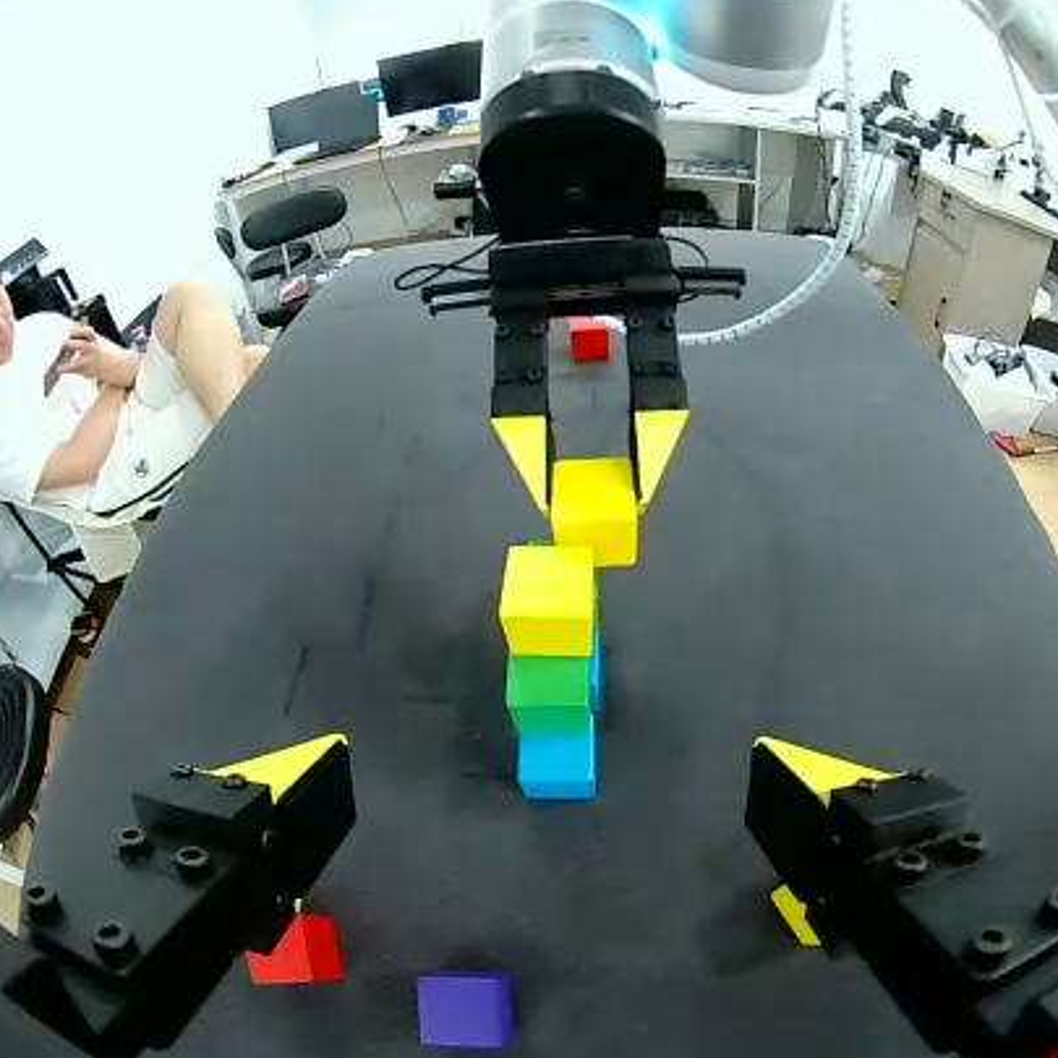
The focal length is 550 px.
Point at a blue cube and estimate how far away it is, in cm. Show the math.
Position in the image: (555, 761)
Endpoints: (518, 757), (594, 757)
Apparent span = 594 − 518 = 76 px
Physical span ≈ 3.0 cm
Distance = focal length × physical span ÷ apparent span = 550 × 3.0 ÷ 76 = 21.7 cm
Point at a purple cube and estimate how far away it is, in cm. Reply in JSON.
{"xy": [461, 1009], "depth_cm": 14.4}
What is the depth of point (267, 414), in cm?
43.7
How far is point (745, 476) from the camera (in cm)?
33.8
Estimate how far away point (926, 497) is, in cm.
31.5
